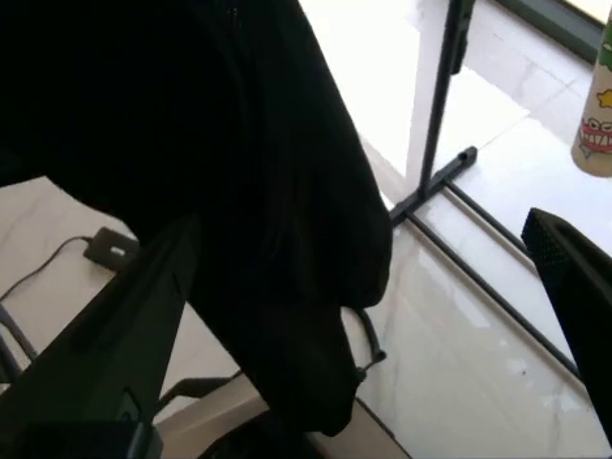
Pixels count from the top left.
the point at (596, 108) depth (from camera)	18 inches
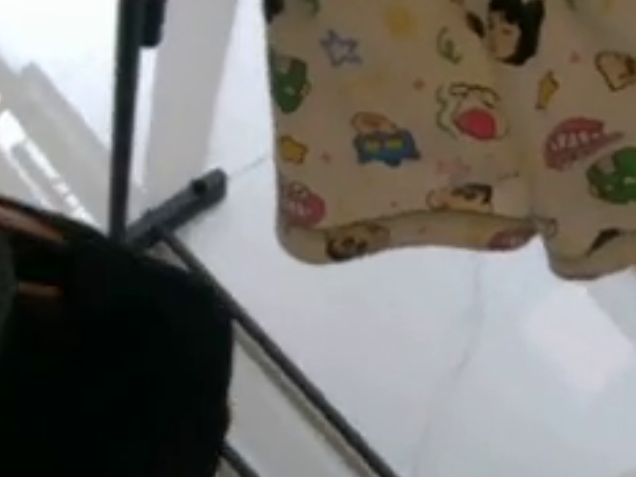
the point at (481, 154) depth (from camera)	24 inches
